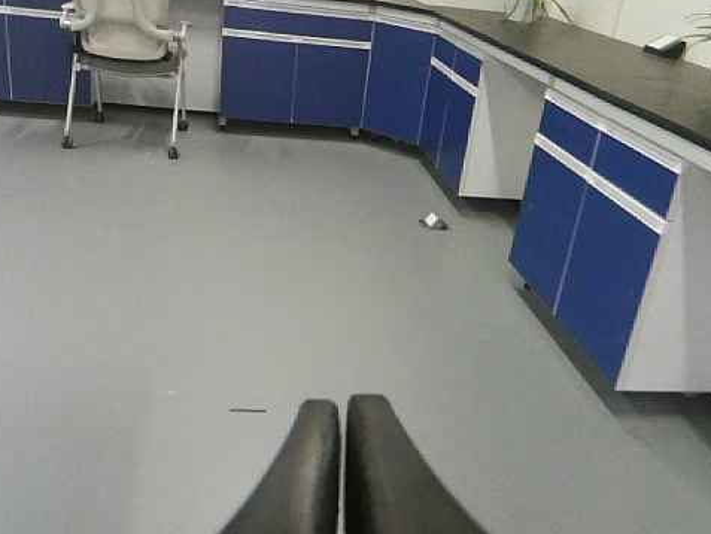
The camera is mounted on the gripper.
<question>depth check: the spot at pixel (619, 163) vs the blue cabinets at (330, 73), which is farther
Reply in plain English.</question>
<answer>Between the spot at pixel (619, 163) and the blue cabinets at (330, 73), the more distant from the lens is the blue cabinets at (330, 73).</answer>
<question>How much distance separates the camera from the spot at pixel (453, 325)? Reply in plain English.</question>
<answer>The spot at pixel (453, 325) sits 2.24 meters from the camera.</answer>
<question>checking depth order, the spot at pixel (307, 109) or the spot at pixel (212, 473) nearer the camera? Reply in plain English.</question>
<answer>In the comparison between the spot at pixel (307, 109) and the spot at pixel (212, 473), the closer to the camera is the spot at pixel (212, 473).</answer>
